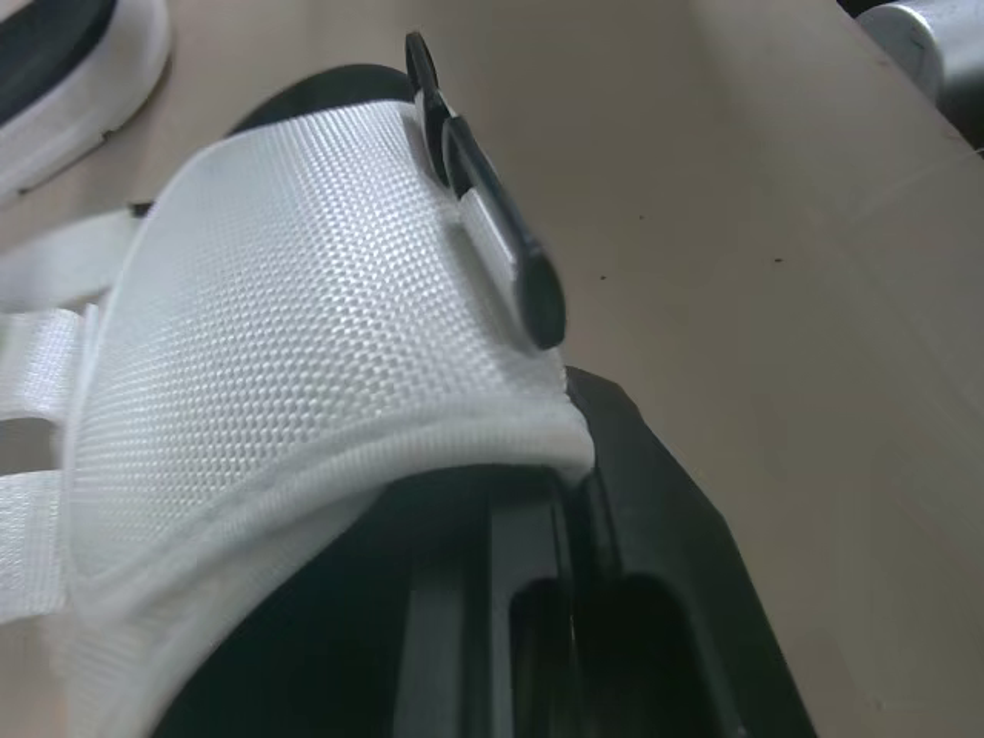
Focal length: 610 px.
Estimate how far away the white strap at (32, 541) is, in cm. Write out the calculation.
Real size ≈ 2.4 cm
Opposite edges: (32, 472), (32, 615)
Size in the image = 615 − 472 = 143 px
Distance = focal length × real size / size in the image = 610 × 2.4 / 143 = 10.2 cm
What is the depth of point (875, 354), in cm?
11.2
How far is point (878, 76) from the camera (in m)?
0.141
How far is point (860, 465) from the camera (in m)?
0.105
